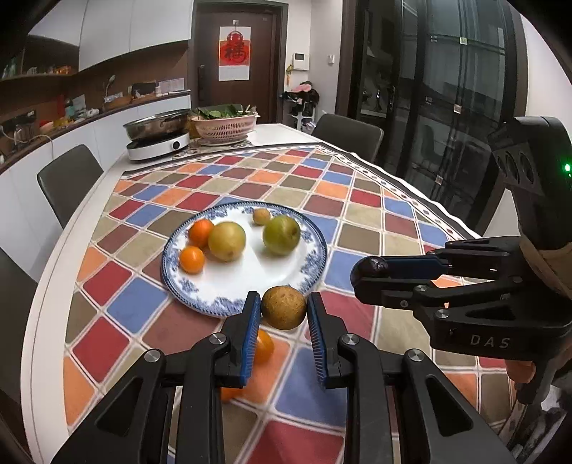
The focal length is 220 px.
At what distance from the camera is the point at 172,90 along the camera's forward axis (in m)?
1.435

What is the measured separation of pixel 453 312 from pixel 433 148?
58.77 inches

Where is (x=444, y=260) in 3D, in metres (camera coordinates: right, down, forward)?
(0.117, 0.013, 0.128)

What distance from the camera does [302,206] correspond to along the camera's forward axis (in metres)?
0.390

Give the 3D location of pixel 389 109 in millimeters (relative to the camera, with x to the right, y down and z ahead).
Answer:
(811, -1024, 1317)

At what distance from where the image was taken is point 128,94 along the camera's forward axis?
124.4cm

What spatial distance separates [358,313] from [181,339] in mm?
187

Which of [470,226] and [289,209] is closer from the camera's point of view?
[289,209]

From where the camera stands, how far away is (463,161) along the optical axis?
3.013 ft

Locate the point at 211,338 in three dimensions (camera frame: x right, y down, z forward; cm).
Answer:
(-2.8, 3.8, 7.8)

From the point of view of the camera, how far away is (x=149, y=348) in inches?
6.82

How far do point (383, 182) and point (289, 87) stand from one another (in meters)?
2.051

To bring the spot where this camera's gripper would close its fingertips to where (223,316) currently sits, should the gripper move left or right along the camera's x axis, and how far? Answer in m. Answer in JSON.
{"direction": "left", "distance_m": 0.058}

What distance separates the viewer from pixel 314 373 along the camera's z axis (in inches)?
6.73

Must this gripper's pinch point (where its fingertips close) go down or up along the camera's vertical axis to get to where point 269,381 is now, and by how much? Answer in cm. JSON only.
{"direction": "down", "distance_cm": 8.6}

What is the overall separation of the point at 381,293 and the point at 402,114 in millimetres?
1654

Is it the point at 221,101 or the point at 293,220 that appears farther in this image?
the point at 221,101

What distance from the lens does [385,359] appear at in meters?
0.067

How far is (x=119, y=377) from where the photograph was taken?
0.139 metres

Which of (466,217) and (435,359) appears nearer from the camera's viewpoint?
(435,359)

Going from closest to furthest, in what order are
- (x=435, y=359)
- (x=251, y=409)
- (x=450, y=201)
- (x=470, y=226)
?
(x=251, y=409) < (x=435, y=359) < (x=470, y=226) < (x=450, y=201)

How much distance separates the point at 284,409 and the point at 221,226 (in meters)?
0.208

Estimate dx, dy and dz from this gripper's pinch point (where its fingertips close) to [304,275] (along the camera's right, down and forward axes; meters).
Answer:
(0.024, 0.002, 0.119)

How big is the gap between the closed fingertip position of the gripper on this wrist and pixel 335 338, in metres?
0.054

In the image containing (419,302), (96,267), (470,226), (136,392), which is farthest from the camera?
(470,226)

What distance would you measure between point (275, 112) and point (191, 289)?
7.825 ft

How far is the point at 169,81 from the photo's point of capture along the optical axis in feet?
4.495
